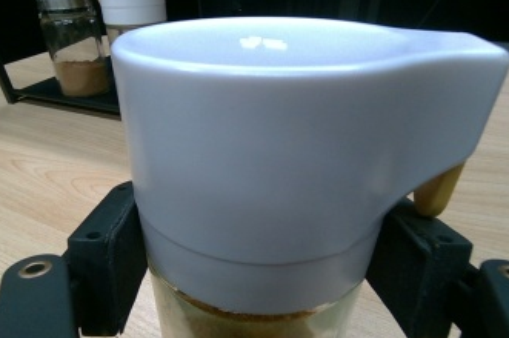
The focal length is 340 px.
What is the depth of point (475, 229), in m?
0.19
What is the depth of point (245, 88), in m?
0.04
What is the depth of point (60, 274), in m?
0.06
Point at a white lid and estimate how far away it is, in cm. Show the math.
Position in the image: (128, 9)
Edges: (102, 9), (165, 9)
Size in the image = 165 - 102 = 63 px
Real size: about 5.4 cm
Depth = focal length * real size / size in the image = 340 * 5.4 / 63 = 29.1 cm
